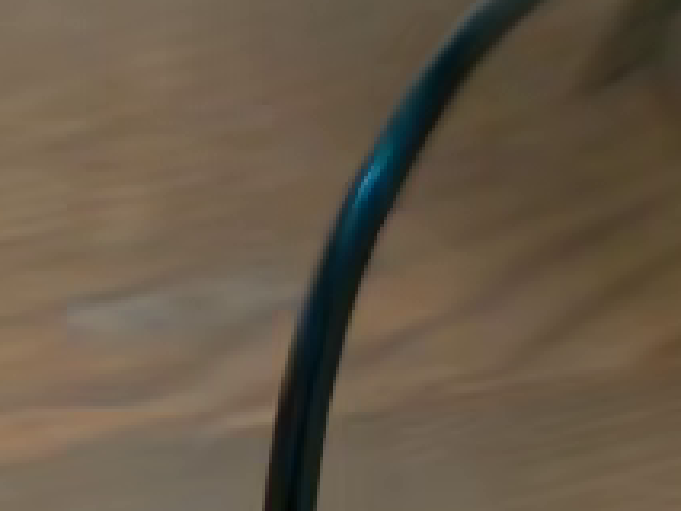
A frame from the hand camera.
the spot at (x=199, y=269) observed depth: 13.7 inches
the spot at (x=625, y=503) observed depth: 12.5 inches
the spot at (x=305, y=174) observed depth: 14.0 inches
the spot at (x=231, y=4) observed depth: 14.9 inches
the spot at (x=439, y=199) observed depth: 13.8 inches
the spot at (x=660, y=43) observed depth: 14.2 inches
